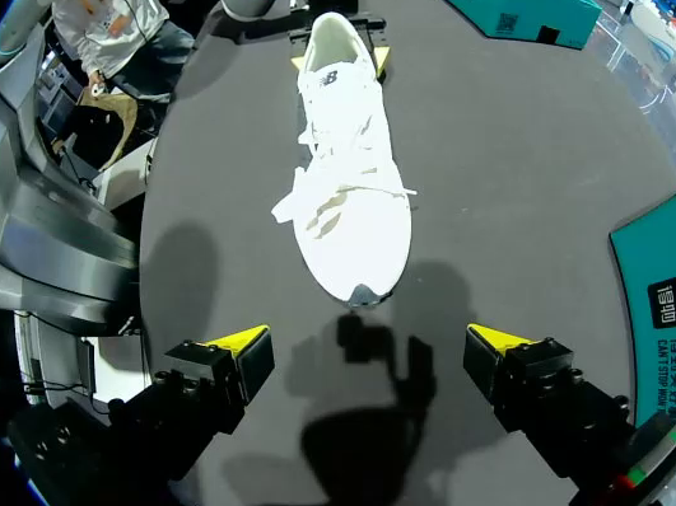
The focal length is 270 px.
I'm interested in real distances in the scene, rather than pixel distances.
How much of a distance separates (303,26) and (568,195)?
0.541m

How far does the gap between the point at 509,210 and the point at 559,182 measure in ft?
0.304

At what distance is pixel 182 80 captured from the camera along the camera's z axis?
41.0 centimetres

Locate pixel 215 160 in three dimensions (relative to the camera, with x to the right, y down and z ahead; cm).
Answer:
(-16.7, -12.0, 32.3)

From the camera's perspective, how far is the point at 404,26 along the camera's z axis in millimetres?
348

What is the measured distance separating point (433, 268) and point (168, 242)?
1.047 feet

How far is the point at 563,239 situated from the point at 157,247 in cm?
49.9

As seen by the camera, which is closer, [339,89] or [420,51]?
[339,89]

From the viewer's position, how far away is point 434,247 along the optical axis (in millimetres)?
249

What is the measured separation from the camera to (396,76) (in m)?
0.313

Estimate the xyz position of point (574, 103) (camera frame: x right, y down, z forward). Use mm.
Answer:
(375, -237, 256)

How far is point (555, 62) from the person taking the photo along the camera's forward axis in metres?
0.281

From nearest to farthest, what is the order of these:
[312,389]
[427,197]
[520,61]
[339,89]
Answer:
1. [339,89]
2. [312,389]
3. [427,197]
4. [520,61]

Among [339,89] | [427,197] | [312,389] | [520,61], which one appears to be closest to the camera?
[339,89]

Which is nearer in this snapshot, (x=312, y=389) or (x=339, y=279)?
(x=339, y=279)

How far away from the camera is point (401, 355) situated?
0.754 feet

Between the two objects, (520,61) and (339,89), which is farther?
(520,61)

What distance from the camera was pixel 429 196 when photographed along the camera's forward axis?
0.262m

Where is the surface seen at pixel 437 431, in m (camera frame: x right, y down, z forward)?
(0.088, 0.173, 0.204)

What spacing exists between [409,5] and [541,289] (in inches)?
22.88

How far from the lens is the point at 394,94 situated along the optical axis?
30.5cm

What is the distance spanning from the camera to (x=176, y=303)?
281 millimetres

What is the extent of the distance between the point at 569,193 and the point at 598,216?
0.180ft
